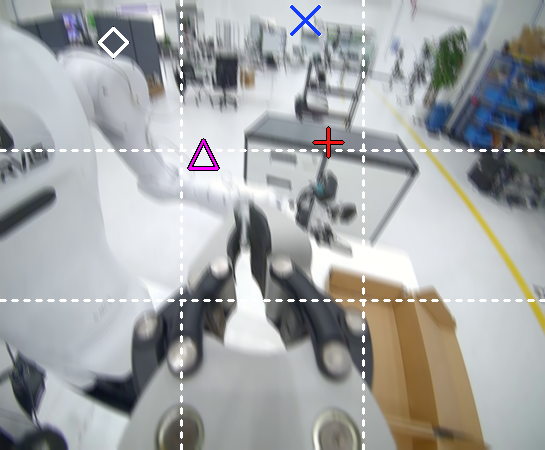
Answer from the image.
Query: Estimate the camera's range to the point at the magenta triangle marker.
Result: Looks like 261 centimetres.
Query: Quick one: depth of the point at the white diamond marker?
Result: About 346 centimetres from the camera.
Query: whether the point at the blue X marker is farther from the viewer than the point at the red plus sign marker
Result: Yes
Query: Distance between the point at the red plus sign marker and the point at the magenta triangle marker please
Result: The distance is about 209 centimetres.
